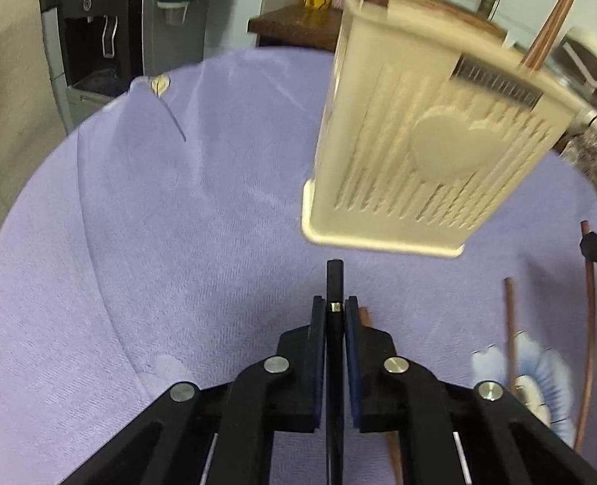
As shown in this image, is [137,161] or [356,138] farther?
[137,161]

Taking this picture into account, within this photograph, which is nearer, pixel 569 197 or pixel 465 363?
pixel 465 363

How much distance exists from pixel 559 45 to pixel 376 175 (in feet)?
3.42

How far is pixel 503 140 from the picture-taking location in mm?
131

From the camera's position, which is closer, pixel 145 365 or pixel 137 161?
pixel 145 365

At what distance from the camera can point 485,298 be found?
0.20m

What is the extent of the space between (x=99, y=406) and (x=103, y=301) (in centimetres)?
6.6

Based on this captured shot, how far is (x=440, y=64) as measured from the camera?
10.3 cm

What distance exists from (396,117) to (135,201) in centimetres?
19.2

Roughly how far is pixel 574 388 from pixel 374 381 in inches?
9.27

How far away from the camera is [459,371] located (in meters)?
0.17

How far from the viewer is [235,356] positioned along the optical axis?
16.1cm

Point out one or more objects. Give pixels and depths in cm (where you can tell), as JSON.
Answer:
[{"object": "black chopstick", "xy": [334, 275]}, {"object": "cream slotted utensil holder", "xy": [433, 142], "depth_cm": 13.9}]

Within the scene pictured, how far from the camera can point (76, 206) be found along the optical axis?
0.20 metres

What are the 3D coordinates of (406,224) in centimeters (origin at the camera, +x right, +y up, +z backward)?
(7.3, 1.2, -19.8)

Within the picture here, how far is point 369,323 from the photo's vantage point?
7.10 inches

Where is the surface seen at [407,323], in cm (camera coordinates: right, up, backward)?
(7.0, -5.3, -18.7)

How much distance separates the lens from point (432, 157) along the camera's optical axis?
14.7 centimetres
